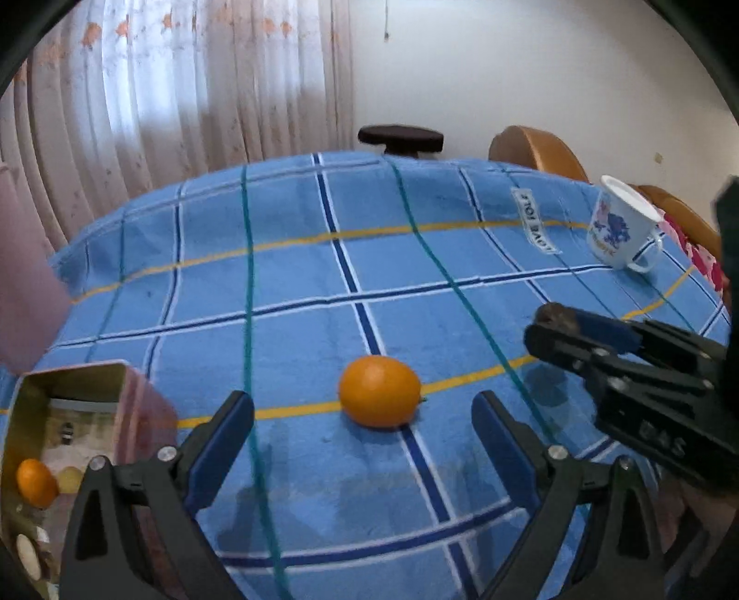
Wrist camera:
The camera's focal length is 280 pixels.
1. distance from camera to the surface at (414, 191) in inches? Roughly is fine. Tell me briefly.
I'd estimate 10 inches.
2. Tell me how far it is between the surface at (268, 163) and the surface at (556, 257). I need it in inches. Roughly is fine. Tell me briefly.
My estimate is 13 inches.
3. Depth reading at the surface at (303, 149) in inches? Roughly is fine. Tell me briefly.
Roughly 63 inches.
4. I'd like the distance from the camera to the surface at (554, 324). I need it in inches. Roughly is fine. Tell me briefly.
It's 5 inches away.
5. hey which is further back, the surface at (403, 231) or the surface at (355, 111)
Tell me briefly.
The surface at (355, 111), I'd say.
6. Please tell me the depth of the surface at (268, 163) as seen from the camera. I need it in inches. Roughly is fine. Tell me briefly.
About 10 inches.
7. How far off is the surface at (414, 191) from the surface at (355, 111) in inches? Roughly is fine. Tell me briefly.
Just about 91 inches.
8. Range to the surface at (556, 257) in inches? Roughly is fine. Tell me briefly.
10 inches from the camera.
